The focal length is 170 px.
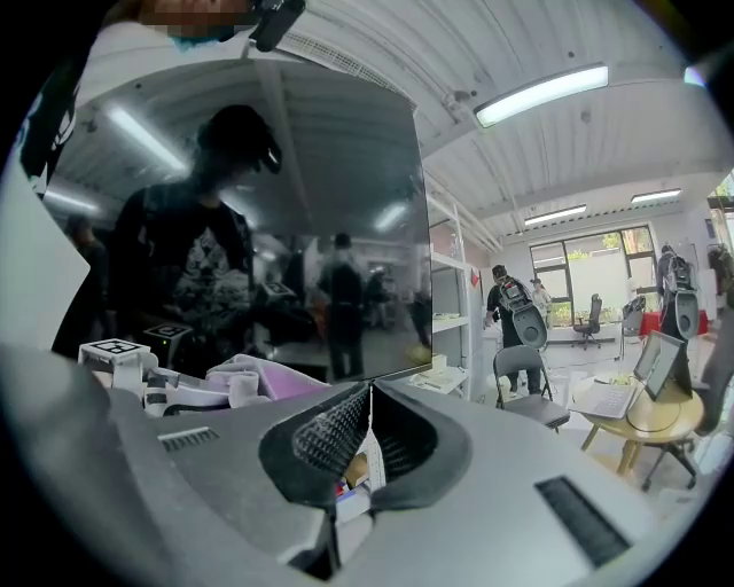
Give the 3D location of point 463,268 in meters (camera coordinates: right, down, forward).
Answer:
(0.826, -0.250, 1.429)

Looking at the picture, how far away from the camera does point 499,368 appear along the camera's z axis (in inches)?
44.79

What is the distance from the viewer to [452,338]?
1.603m

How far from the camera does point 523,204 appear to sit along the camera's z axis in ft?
7.869

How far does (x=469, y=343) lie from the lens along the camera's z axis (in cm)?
142.4

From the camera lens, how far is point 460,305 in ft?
5.071

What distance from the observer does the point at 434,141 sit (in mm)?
1559

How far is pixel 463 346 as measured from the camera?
1.505 metres

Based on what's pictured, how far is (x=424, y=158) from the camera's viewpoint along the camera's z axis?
1.739m

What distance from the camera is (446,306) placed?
164.3cm
